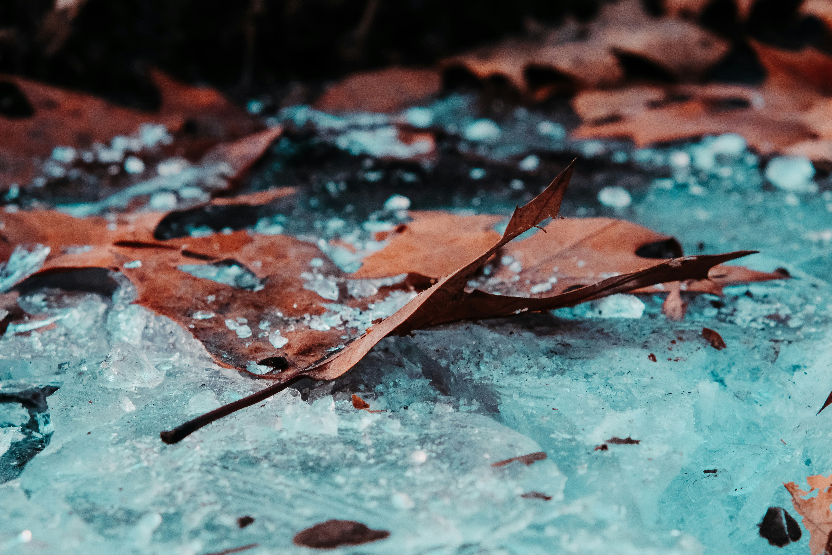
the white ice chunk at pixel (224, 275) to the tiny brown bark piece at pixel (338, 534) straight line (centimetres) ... 9.2
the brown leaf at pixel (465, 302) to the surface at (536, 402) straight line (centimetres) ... 2.7
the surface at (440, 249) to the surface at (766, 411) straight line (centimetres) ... 9.2
